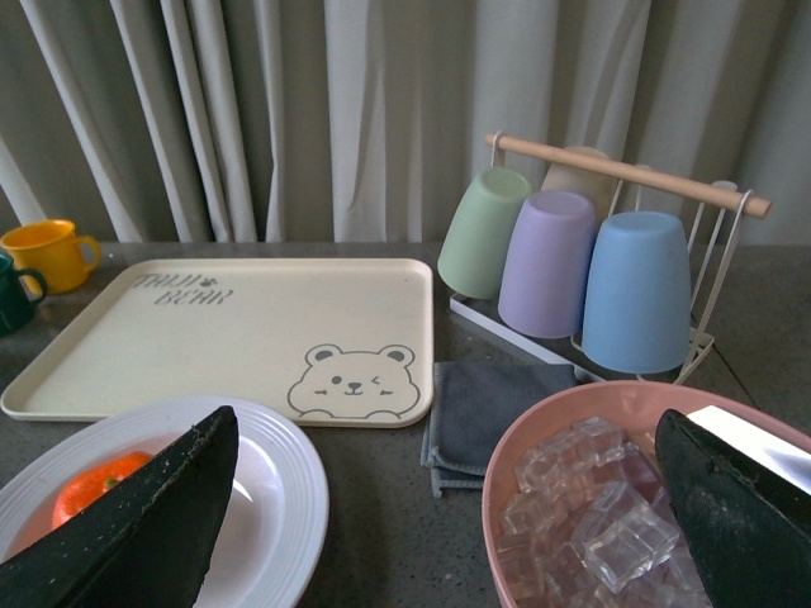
Q1. Lateral shift needed to align the end effector with the pink bowl at (635, 404) in cm? Positive means right.
A1. 13.1

Q2. Suppose you drive the end effector forward by 9 centimeters. Would you still come up short of the pink bowl at (635, 404)?
A2. Yes.

